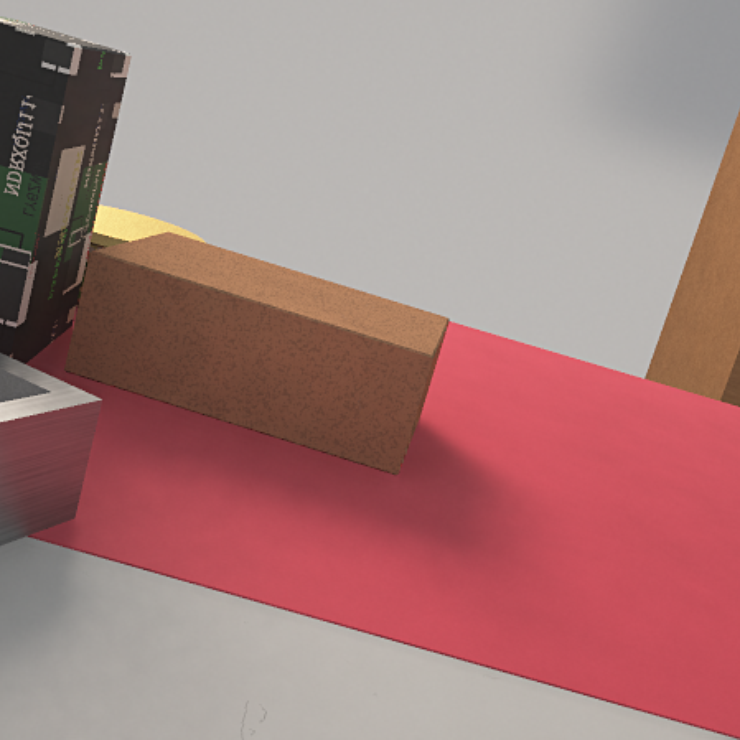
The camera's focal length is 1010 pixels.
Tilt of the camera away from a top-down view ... 75 degrees
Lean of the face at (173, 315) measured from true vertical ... 0 degrees
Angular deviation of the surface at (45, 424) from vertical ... 0 degrees
